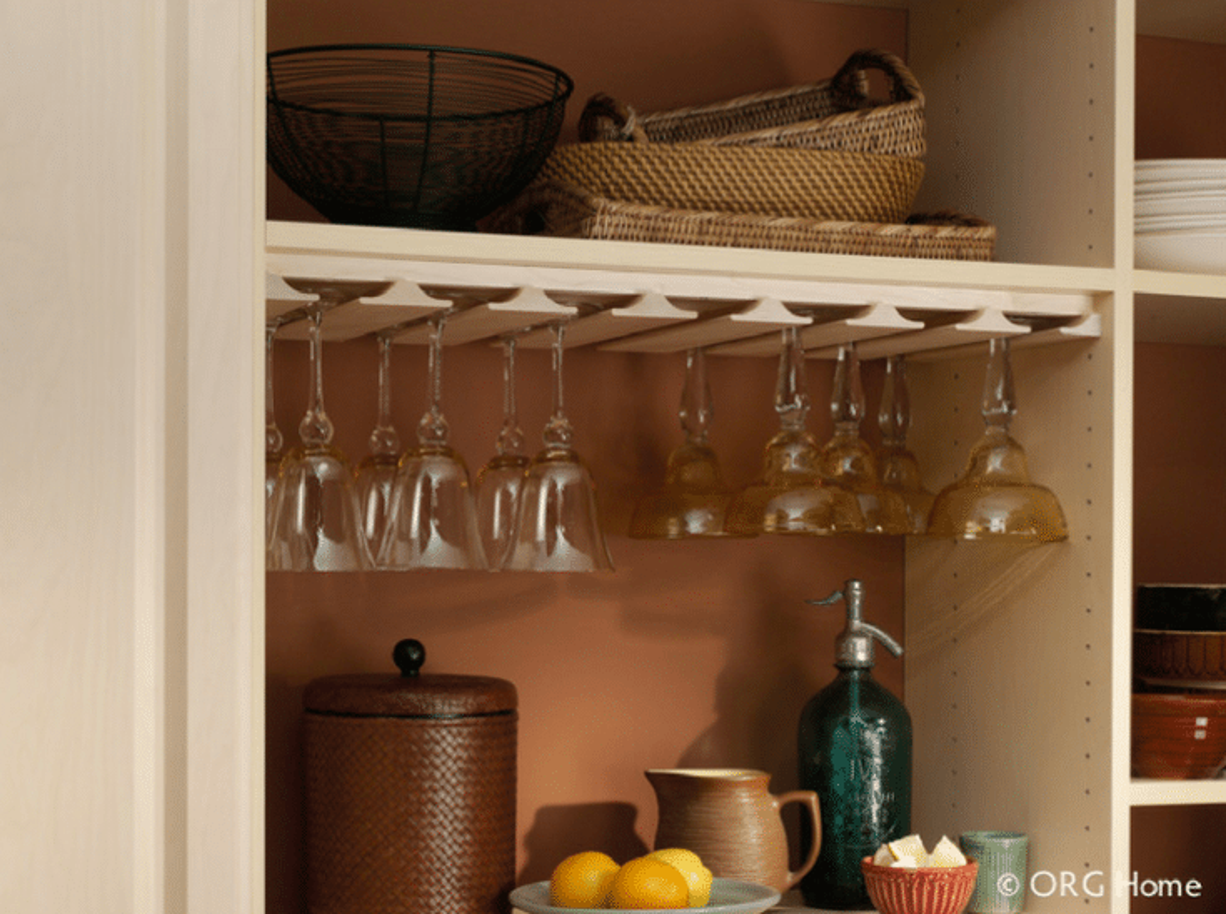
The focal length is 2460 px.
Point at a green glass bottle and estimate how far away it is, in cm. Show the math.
Position in the image: (854, 761)
Edges: (848, 908), (861, 584)
Apparent size = sqrt((861 - 848)^2 + (908 - 584)^2) = 324 px
Real size ≈ 29.9 cm
Distance = focal length * real size / apparent size = 2460 * 29.9 / 324 = 227.0 cm
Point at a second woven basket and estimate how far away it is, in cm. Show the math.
Position in the image: (743, 177)
Edges: (546, 167), (916, 190)
Apparent size = sqrt((916 - 546)^2 + (190 - 167)^2) = 371 px
Real size ≈ 32.1 cm
Distance = focal length * real size / apparent size = 2460 * 32.1 / 371 = 212.8 cm
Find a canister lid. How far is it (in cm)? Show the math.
Position in the image: (411, 691)
Edges: (306, 691), (516, 694)
Apparent size = sqrt((516 - 306)^2 + (694 - 691)^2) = 210 px
Real size ≈ 18.4 cm
Distance = focal length * real size / apparent size = 2460 * 18.4 / 210 = 215.5 cm
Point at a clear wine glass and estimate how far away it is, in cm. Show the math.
Position in the image: (317, 466)
Edges: (314, 569), (327, 282)
Apparent size = sqrt((327 - 314)^2 + (569 - 282)^2) = 287 px
Real size ≈ 23.7 cm
Distance = focal length * real size / apparent size = 2460 * 23.7 / 287 = 203.1 cm
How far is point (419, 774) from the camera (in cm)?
212.7
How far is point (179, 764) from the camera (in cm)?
181.0
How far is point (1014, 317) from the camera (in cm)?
219.9
